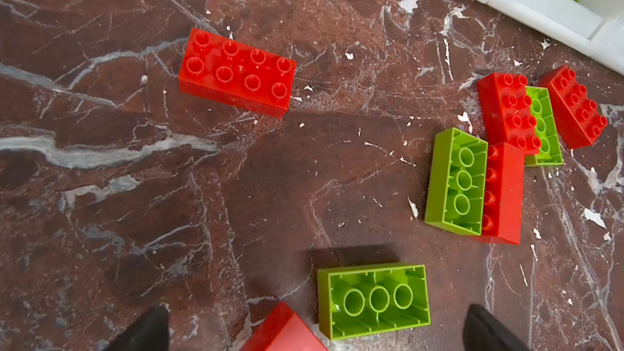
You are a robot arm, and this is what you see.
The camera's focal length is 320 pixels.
If the image were flipped left-to-right, on which side of the red lego at (x=232, y=74) would the lime green lego at (x=372, y=300) be, right or left?

Left

Which would survive longer if the image were gradually cropped from the right: the lime green lego at (x=372, y=300) or the red lego at (x=232, y=74)?

The red lego

